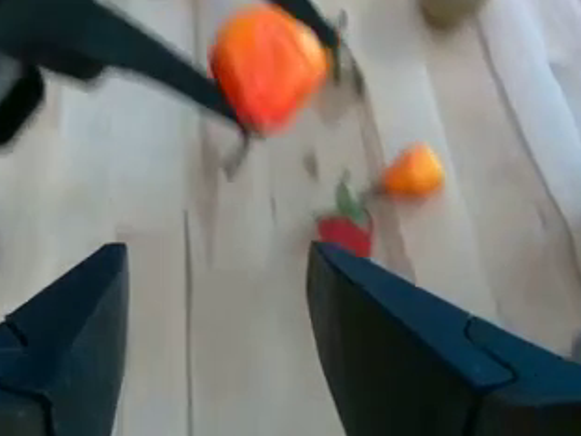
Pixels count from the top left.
[INFO] the spot at pixel x=561, y=403 camera range: 5.5cm
[INFO] depth offset the spot at pixel x=330, y=179 relative to the spot at pixel x=412, y=435: 32.7cm
[INFO] farther from lens, the spot at pixel x=380, y=384 or the spot at pixel x=399, y=185: the spot at pixel x=399, y=185
[INFO] proximity winner the spot at pixel x=135, y=60 vs the spot at pixel x=406, y=97: the spot at pixel x=135, y=60
